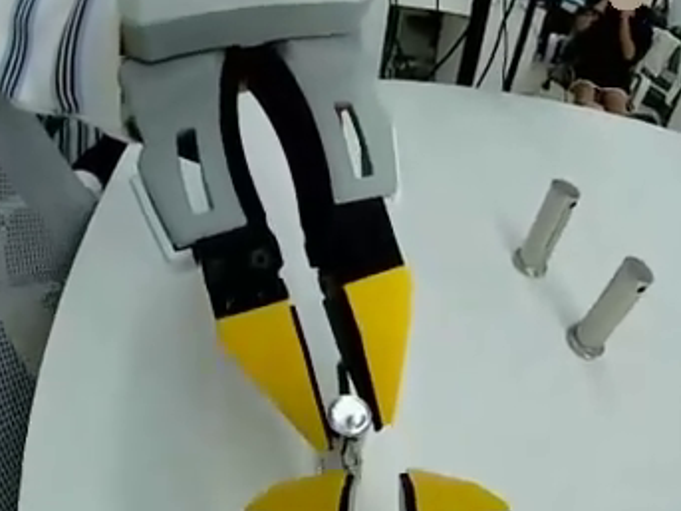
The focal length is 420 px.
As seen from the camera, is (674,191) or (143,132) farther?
(674,191)

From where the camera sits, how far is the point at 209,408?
178mm

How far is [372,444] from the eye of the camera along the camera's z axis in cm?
17.1

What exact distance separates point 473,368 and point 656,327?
156mm

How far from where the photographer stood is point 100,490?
0.141m

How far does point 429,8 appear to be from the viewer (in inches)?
66.27

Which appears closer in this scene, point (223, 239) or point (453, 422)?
point (223, 239)

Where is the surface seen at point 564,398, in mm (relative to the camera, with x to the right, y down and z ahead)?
(119, 74, 191)

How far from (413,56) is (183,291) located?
229.9 cm

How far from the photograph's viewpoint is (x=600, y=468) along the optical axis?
16.1 cm

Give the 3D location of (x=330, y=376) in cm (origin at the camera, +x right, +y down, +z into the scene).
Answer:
(-0.5, 5.8, 19.7)

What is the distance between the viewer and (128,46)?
0.104m

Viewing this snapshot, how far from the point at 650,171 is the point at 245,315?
0.526 meters

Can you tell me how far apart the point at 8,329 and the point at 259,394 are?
0.529 feet

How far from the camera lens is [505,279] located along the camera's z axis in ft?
0.829

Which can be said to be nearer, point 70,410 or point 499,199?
point 70,410

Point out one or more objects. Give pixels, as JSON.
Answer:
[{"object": "thin cotter pin", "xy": [352, 458]}]

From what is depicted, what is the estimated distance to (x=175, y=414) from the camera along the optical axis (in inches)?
6.84
